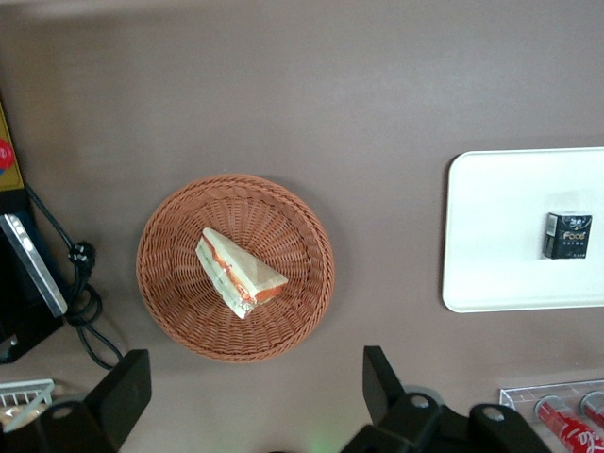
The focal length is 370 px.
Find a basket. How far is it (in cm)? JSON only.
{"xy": [257, 212], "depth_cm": 55.9}
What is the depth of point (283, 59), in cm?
52.6
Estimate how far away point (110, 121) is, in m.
0.539
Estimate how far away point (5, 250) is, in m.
0.501
